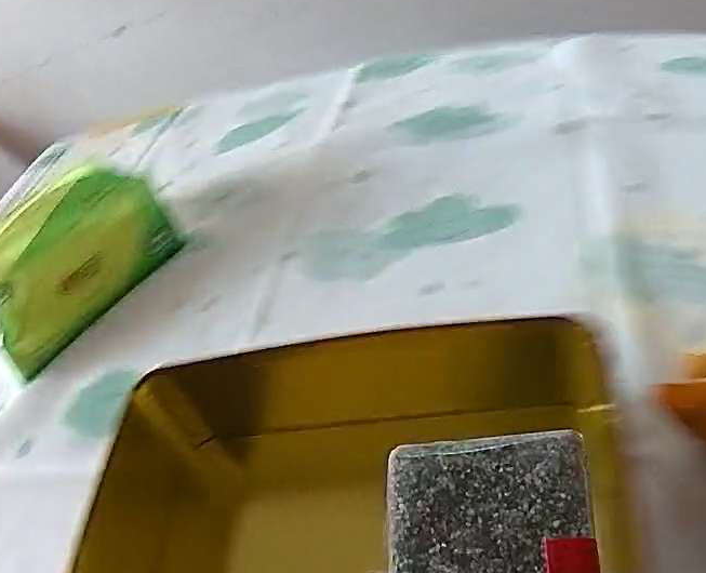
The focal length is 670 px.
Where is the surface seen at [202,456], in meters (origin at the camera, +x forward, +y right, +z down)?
(0.267, -0.064, 0.068)

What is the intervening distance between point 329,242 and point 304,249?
0.014 m

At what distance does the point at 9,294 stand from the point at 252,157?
7.91 inches

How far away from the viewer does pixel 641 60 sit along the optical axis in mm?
458

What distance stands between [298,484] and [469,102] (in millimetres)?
310

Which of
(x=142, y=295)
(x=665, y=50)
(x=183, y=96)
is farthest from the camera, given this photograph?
(x=183, y=96)

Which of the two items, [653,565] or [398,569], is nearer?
[398,569]

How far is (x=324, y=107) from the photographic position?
1.688 feet

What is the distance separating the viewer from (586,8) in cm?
107.6

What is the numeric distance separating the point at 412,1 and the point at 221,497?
1083 mm

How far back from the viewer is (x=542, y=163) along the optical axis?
373 mm

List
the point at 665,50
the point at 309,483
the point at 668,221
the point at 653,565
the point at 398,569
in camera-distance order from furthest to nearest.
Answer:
the point at 665,50, the point at 668,221, the point at 309,483, the point at 653,565, the point at 398,569

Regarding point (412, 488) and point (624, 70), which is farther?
point (624, 70)

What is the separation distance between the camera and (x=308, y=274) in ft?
1.154

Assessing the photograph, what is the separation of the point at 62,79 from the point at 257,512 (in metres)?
1.408

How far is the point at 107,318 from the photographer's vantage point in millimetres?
384

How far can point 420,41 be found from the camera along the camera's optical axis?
1.191 meters

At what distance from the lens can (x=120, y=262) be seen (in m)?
0.382

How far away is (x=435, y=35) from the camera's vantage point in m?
1.177

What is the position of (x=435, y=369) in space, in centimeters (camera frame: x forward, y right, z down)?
(23.6, 2.9, 3.0)

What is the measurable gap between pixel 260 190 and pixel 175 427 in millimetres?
214

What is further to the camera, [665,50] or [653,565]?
[665,50]

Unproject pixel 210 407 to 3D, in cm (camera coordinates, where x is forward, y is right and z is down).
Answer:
(26.2, -5.8, 4.6)
